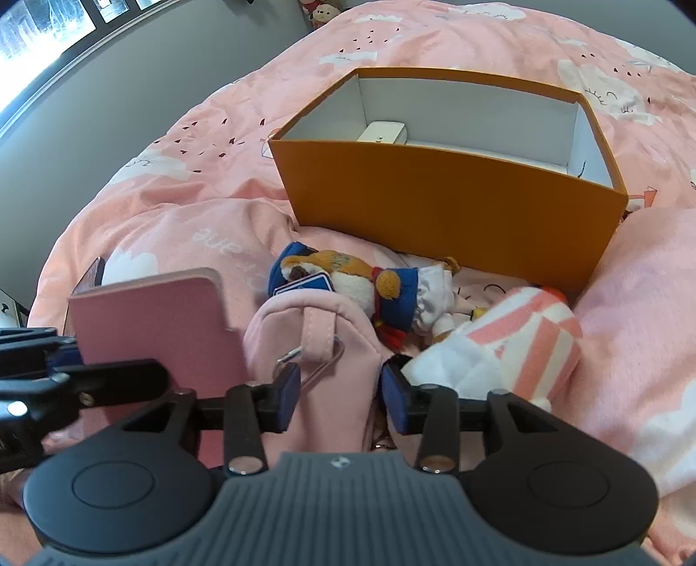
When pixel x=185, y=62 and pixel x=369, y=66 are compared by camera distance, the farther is pixel x=185, y=62.
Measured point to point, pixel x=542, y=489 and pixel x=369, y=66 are 638 millimetres apart.
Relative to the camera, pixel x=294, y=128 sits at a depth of 287 millimetres.
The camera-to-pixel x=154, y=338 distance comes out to 119 millimetres.
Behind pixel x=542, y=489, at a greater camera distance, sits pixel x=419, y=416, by 45 millimetres.
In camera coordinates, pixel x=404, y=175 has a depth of 236 millimetres.
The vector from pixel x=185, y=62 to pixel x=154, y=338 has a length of 1662 millimetres.
